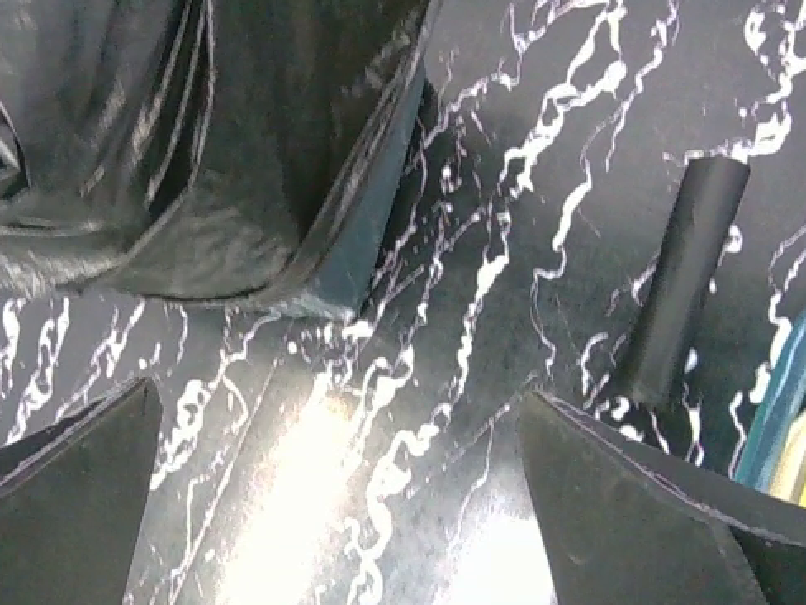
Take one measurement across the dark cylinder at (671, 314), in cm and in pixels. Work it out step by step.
Physical span ~ 15.9 cm
Edges: (639, 406), (727, 157)
Apparent span = sqrt((727 - 639)**2 + (406 - 157)**2) = 264 px
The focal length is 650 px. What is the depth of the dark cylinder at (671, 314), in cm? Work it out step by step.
Distance from the camera = focal length * physical span / apparent span = 650 * 15.9 / 264 = 39.1 cm
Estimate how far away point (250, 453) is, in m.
0.485
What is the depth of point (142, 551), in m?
0.500
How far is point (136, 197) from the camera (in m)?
0.209
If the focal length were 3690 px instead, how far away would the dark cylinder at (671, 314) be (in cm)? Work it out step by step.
Distance from the camera = focal length * physical span / apparent span = 3690 * 15.9 / 264 = 222.2 cm
